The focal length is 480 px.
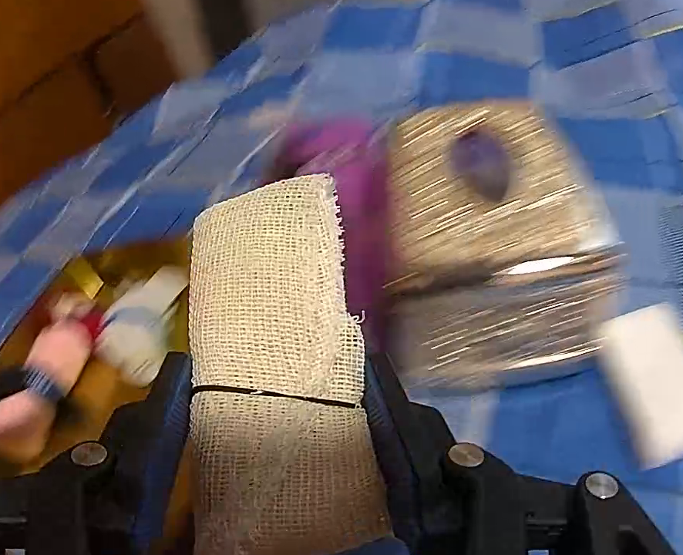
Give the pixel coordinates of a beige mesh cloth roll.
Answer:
[271, 308]

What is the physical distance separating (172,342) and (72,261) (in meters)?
0.193

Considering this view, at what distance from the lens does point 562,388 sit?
0.263 metres

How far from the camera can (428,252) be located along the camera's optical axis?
22.5cm

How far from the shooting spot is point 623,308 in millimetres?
288

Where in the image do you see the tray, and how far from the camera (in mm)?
(125, 262), 443 mm

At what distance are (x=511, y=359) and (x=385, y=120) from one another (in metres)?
0.443

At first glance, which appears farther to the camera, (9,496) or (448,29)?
(448,29)

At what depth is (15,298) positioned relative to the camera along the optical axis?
0.533 m

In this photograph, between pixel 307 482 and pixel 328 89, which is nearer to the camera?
pixel 307 482

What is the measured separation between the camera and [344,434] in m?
0.102

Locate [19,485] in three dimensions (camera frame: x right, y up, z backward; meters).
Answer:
(-0.056, -0.039, -0.064)

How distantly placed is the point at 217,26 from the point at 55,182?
0.655 meters

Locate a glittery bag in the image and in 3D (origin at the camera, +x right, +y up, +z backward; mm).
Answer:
[495, 239], at (74, 17, -218)

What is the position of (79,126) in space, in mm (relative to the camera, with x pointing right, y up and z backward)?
(-733, 421, -1139)

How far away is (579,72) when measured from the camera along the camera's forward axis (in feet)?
1.822

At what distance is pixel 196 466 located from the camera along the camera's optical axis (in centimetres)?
9.7

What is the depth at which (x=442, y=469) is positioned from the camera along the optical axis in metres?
0.077

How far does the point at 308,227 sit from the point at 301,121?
56.1 cm

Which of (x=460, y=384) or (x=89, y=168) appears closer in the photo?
(x=460, y=384)
